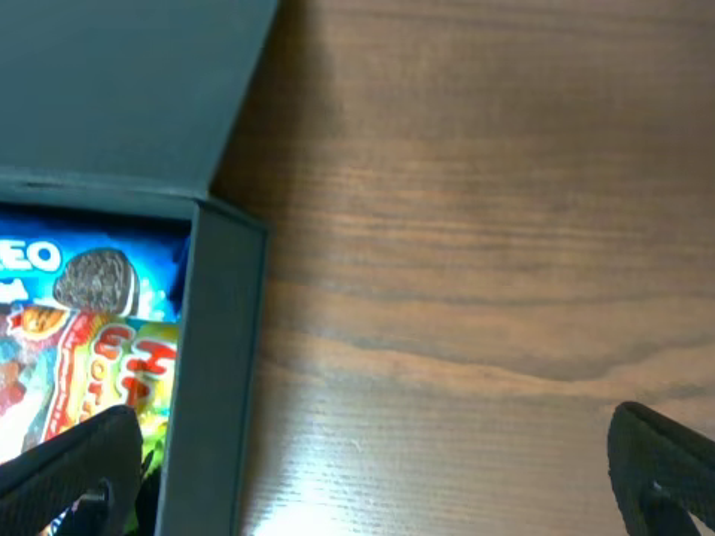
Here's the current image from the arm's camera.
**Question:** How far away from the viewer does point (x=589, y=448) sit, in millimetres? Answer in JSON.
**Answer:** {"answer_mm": 234}

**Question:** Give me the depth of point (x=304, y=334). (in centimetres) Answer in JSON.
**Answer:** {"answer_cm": 25.3}

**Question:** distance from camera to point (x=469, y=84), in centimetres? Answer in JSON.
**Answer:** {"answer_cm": 24.9}

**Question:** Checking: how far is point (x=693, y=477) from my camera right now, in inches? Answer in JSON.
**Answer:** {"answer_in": 2.7}

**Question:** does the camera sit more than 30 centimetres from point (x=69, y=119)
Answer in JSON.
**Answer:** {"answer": false}

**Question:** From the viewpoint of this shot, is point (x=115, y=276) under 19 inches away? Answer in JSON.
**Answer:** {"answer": true}

